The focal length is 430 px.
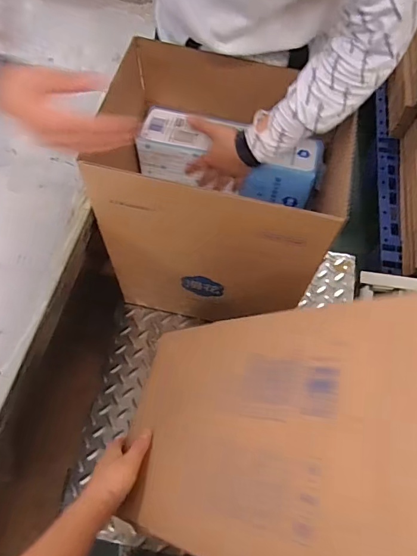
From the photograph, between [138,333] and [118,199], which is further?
[138,333]

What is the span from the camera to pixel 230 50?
596 mm

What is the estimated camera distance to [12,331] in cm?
58.0

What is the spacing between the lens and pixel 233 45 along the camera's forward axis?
583 millimetres

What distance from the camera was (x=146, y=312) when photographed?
3.142 ft

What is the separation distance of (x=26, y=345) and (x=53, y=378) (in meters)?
0.603

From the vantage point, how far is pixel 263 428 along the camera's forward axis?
443 millimetres

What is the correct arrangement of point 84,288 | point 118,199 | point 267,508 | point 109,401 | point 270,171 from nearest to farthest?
point 267,508 < point 118,199 < point 270,171 < point 109,401 < point 84,288

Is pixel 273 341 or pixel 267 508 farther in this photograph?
pixel 273 341

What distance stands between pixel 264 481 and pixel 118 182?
403 mm

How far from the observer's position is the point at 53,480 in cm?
107.2

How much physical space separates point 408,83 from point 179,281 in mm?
1257

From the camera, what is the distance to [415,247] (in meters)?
1.321

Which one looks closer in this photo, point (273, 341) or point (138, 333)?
point (273, 341)

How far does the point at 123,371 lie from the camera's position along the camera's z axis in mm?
899

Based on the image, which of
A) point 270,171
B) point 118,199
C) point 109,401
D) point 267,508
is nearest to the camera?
point 267,508

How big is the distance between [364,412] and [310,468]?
6.9 cm

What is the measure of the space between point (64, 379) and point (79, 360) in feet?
0.191

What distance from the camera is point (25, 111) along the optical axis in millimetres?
458

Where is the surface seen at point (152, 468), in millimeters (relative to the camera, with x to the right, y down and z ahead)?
(-70, 237, 545)

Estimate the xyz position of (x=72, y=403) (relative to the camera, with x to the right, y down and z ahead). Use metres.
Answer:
(-0.351, 0.326, 1.130)

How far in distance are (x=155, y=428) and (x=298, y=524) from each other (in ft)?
0.864

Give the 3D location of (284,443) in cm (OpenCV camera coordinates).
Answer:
(7.2, 15.7, 41.3)
